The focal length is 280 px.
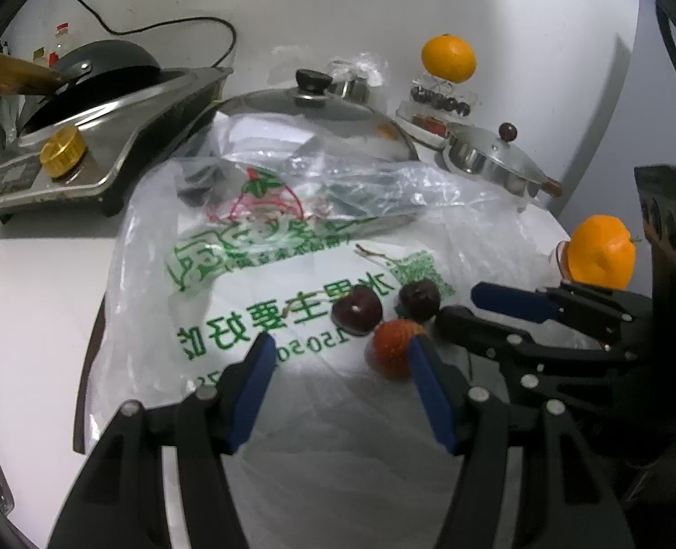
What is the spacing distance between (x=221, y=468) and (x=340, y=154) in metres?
0.185

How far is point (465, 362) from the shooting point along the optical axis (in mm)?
161

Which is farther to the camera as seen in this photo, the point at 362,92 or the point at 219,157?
the point at 362,92

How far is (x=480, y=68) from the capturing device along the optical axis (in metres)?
0.428

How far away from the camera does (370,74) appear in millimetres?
353

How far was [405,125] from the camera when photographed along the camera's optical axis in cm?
42.6

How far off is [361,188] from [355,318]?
8.9 centimetres

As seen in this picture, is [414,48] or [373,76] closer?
[373,76]

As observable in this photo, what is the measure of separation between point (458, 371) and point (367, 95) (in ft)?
1.507

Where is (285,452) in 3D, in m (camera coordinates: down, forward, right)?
(0.084, 0.110, -0.025)

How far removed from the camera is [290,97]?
9.88 inches

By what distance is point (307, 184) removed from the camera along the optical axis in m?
0.176

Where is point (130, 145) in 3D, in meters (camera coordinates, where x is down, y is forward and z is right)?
(-0.091, 0.139, -0.147)

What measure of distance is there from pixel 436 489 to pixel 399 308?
11.8cm

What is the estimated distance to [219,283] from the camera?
168 millimetres

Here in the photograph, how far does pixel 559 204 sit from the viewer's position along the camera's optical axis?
0.678m

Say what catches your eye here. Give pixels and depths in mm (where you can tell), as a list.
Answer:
- clear plastic bag (252, 259)
- strawberry (394, 354): 126 mm

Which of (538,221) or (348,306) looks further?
(538,221)
